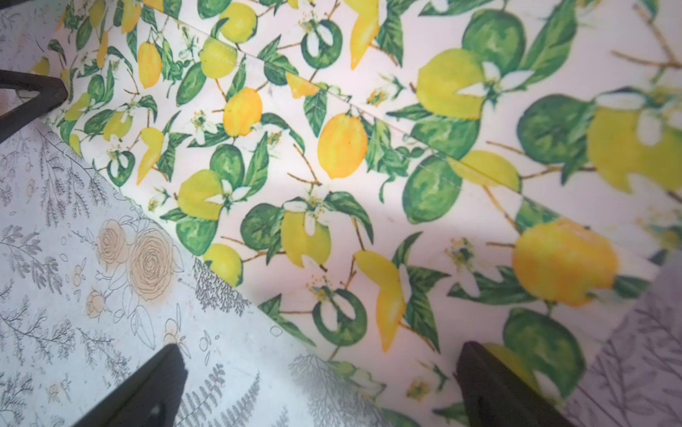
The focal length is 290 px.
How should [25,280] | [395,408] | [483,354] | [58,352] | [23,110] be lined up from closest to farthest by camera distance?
[483,354] → [395,408] → [23,110] → [58,352] → [25,280]

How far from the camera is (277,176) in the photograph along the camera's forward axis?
13.3cm

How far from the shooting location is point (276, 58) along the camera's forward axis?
0.451ft

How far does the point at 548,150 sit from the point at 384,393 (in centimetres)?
10.1

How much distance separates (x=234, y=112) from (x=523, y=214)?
134mm

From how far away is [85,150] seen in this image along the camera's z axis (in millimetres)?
190

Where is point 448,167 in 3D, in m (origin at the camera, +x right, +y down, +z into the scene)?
(0.040, -0.016, 0.109)

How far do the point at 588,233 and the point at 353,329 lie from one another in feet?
0.281

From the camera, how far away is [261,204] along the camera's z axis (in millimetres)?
136

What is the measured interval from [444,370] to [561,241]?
56mm

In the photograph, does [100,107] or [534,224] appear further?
[100,107]

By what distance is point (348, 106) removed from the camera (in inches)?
4.86

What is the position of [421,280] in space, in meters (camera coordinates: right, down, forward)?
(0.030, 0.023, 0.111)

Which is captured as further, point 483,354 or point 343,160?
point 343,160

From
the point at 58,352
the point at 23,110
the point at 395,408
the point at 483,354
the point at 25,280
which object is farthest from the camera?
the point at 25,280

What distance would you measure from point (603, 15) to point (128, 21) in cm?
25.3

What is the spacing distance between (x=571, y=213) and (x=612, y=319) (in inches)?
1.23

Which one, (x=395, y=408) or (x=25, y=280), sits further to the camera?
(x=25, y=280)

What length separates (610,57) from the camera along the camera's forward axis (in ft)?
0.309

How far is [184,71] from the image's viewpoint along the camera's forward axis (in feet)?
0.522

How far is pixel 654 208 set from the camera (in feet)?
0.296

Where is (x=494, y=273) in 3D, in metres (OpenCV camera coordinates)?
(0.052, 0.019, 0.104)

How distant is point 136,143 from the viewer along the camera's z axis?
0.559 feet
